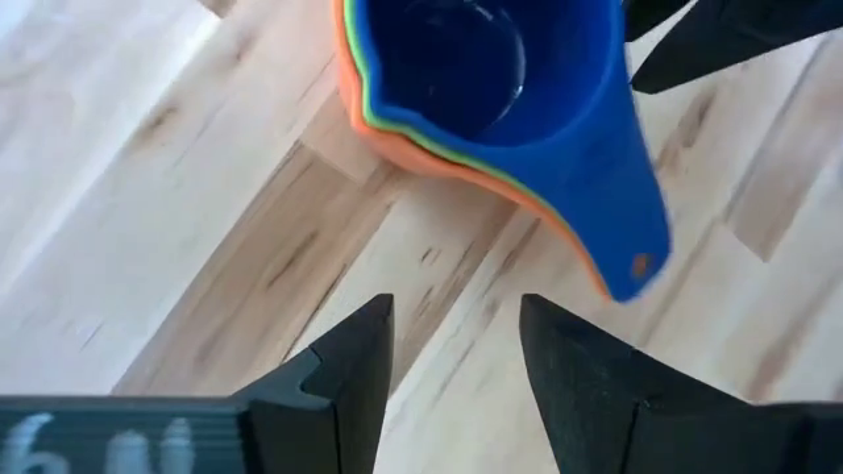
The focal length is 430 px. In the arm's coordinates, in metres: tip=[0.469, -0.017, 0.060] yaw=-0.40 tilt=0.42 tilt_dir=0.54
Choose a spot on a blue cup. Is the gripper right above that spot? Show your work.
Blue cup: at (498, 78)
Going straight down, the gripper lands at: (408, 285)
Error right in the image ≈ 0.033 m
Error up in the image ≈ 0.081 m
Image right, in the arm's axes = (cos(yaw), sin(yaw)) = (cos(-0.40), sin(-0.40)) = (0.921, -0.389)
Image up, in the arm's axes = (-sin(yaw), cos(yaw)) = (0.389, 0.921)
Move = error right * image right + error up * image up = 0.033 * (0.921, -0.389) + 0.081 * (0.389, 0.921) = (0.062, 0.062) m
Goal = tip + move = (0.469, -0.017) + (0.062, 0.062) = (0.531, 0.045) m
Distance to move = sqrt(0.062^2 + 0.062^2) = 0.088 m
Lined up (within 0.02 m)? 0.088 >= 0.02, so no
